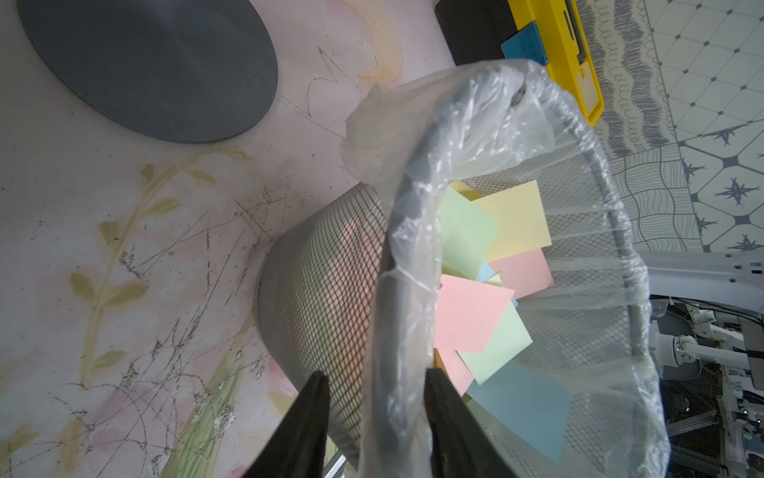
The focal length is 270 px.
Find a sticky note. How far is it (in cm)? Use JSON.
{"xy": [523, 399], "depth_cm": 21.0}
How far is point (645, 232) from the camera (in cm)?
62.0
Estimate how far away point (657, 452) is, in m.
0.170
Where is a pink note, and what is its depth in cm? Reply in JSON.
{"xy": [523, 269], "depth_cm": 22.8}
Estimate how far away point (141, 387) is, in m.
0.232
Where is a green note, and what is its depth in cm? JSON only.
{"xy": [468, 224], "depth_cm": 19.5}
